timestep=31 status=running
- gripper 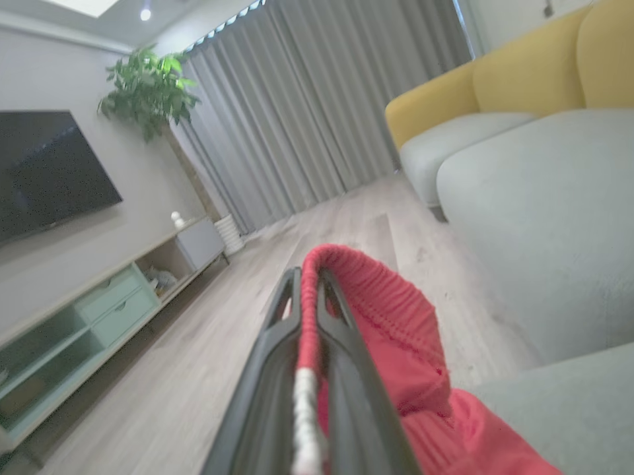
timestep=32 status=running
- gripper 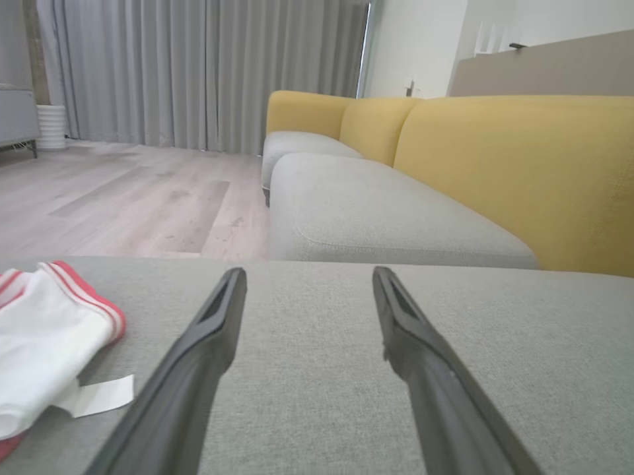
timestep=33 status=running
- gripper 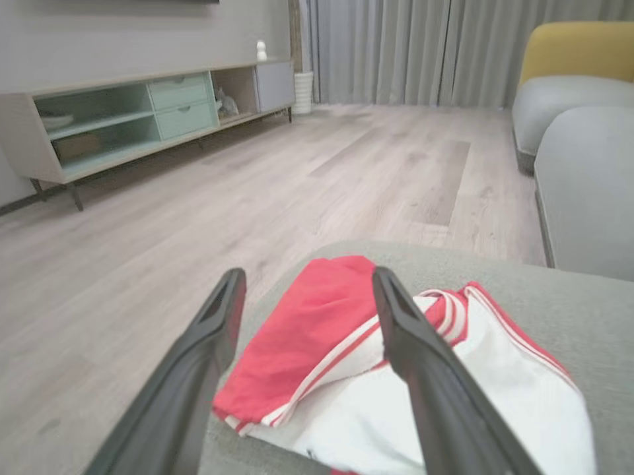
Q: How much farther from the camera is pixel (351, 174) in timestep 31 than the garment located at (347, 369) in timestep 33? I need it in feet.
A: 11.2 feet
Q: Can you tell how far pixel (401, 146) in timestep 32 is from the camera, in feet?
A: ~5.4 feet
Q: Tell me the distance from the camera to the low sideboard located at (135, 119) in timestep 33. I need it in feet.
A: ~5.3 feet
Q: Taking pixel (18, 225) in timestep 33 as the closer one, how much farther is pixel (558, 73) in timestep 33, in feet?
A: ~2.8 feet
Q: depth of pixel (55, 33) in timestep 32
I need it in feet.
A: ~9.6 feet
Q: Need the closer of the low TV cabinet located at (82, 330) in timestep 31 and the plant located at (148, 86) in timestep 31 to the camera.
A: the low TV cabinet
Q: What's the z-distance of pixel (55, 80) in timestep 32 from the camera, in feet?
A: ~9.9 feet
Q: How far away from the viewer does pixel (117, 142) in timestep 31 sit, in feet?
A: ~8.7 feet
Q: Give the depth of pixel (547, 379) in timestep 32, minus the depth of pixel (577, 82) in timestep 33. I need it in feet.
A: -4.7 feet
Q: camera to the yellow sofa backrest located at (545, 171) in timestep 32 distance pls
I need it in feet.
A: ~2.6 feet
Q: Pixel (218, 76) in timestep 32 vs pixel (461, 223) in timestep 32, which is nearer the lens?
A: pixel (461, 223) in timestep 32
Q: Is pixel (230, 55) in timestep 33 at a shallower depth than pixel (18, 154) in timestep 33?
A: nope
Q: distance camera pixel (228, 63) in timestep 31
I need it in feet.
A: ~11.2 feet
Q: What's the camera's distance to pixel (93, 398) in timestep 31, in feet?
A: ~5.1 feet
